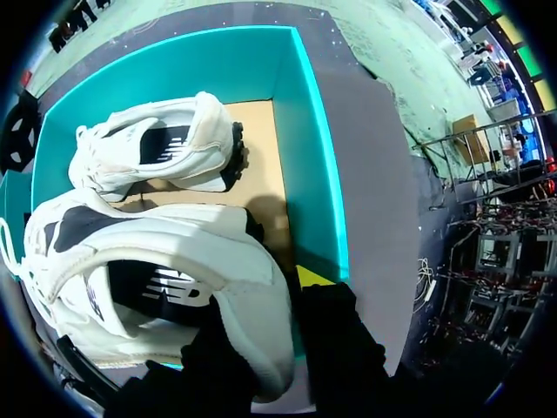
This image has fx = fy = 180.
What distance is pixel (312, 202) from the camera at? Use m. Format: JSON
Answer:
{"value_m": 0.154}
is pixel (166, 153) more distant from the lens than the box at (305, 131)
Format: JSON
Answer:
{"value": true}
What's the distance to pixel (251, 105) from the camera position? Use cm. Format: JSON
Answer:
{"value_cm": 24.7}
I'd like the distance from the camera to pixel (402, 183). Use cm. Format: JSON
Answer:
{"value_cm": 30.2}
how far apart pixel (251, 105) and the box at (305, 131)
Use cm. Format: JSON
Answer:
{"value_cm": 14.6}
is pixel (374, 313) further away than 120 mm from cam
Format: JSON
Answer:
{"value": true}
